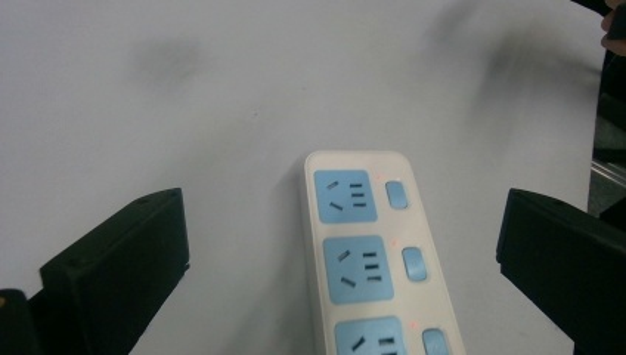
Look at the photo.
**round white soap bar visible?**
no

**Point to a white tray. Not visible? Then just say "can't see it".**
can't see it

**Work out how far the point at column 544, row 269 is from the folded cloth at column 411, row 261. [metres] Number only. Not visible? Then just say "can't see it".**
can't see it

